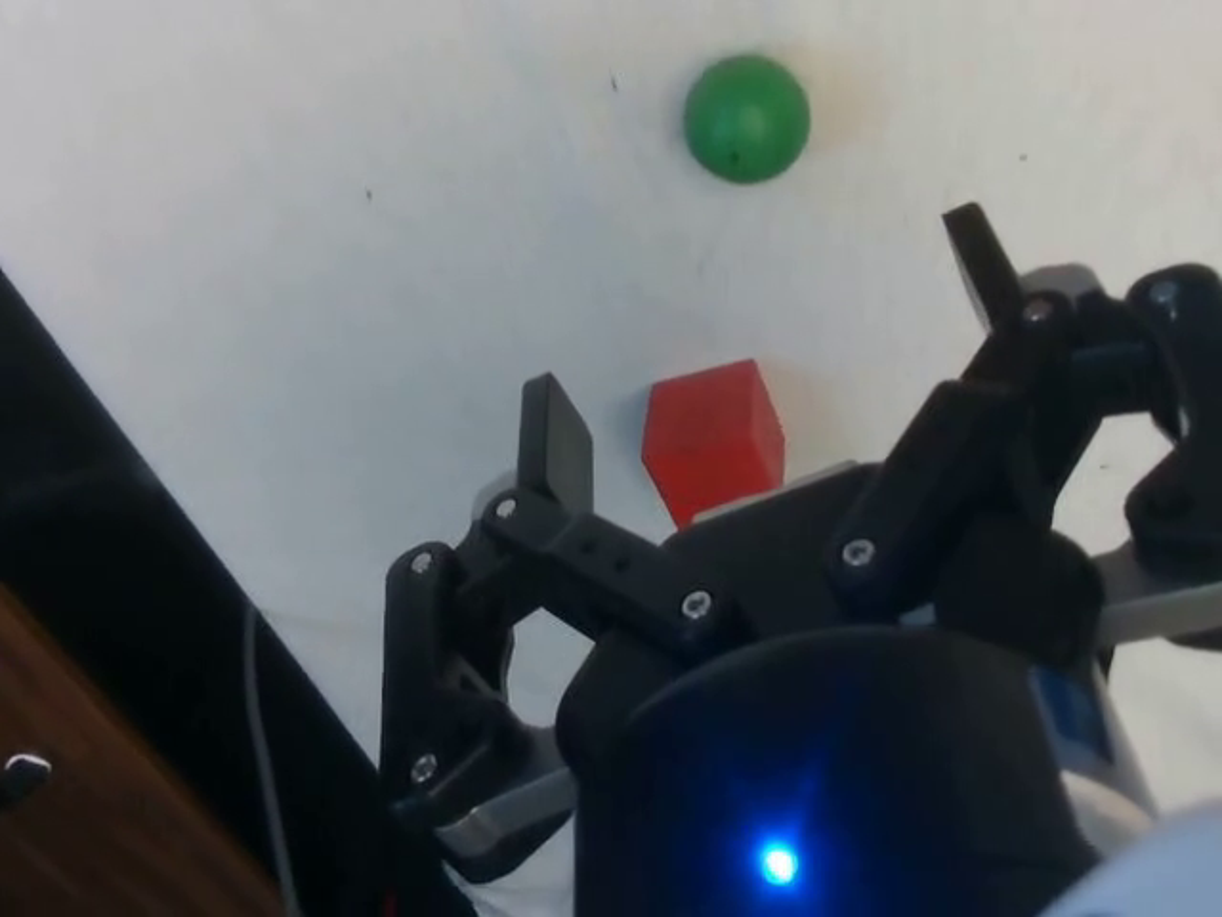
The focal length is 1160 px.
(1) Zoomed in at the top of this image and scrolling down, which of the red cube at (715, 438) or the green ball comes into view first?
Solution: the green ball
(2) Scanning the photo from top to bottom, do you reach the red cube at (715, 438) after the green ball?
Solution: yes
